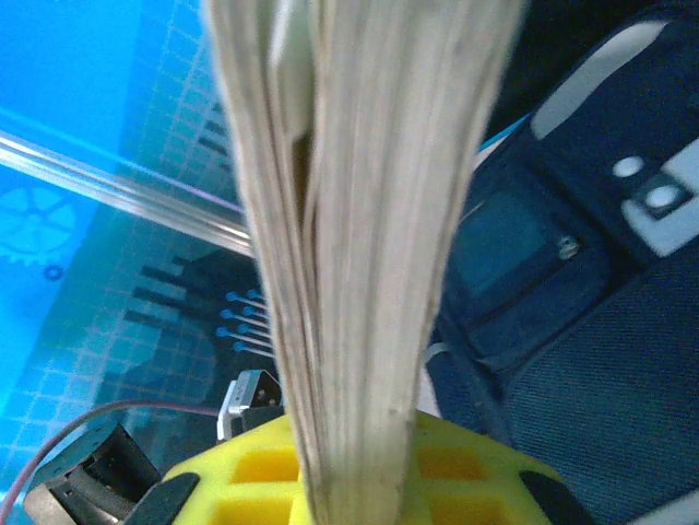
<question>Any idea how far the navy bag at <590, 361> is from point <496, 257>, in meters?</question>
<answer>Around 0.124 meters</answer>
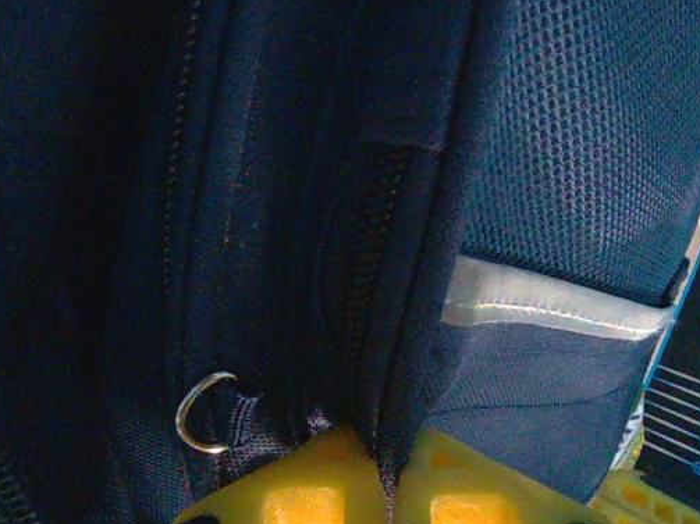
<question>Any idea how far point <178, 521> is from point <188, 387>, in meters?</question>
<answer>Around 0.033 meters</answer>
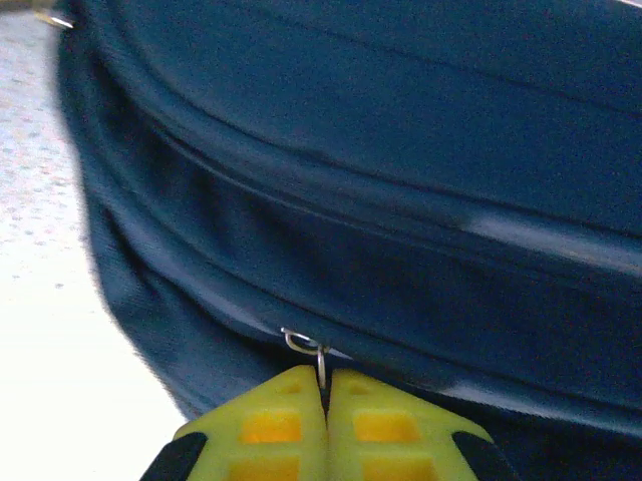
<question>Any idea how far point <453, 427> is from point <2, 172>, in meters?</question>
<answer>Around 0.285 meters</answer>
